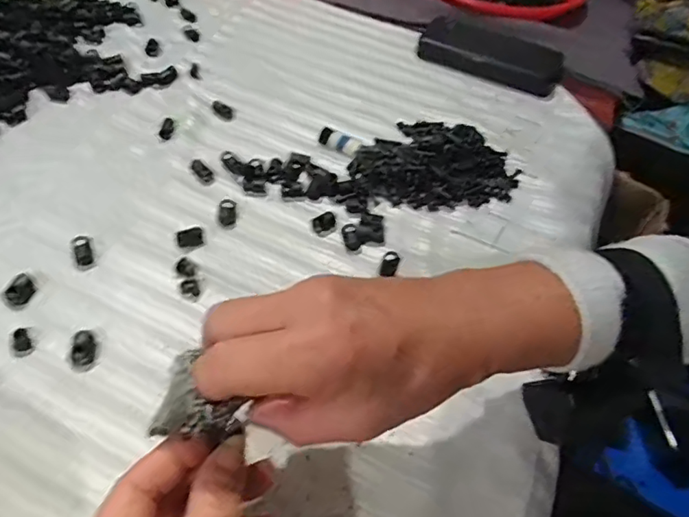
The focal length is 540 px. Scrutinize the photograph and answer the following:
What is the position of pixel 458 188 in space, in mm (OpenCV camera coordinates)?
(95, -59, 451)

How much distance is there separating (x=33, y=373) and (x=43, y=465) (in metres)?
0.058

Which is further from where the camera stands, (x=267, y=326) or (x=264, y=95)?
(x=264, y=95)

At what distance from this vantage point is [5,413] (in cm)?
30.8

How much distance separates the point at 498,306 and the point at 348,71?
0.398 metres

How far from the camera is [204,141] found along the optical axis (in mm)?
470

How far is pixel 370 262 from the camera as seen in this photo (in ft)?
1.329

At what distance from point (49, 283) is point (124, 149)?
0.463ft

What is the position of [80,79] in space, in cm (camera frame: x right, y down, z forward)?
(-24.6, -16.8, 49.5)

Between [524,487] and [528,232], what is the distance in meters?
0.198

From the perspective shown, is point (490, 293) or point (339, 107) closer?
point (490, 293)

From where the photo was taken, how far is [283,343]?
20.2cm

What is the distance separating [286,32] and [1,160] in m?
0.332

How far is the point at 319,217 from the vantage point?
1.372 ft

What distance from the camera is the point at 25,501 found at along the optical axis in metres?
0.283

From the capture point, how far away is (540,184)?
467 millimetres

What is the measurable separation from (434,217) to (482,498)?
0.214 meters

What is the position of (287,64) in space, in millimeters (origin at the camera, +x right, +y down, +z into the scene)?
(-60, -207, 566)

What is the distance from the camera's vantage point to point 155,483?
0.754 ft

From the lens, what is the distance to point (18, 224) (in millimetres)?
390

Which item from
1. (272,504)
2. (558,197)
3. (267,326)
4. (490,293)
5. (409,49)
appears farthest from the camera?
(409,49)

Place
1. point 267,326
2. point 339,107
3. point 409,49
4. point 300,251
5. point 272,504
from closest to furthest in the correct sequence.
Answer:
1. point 267,326
2. point 272,504
3. point 300,251
4. point 339,107
5. point 409,49
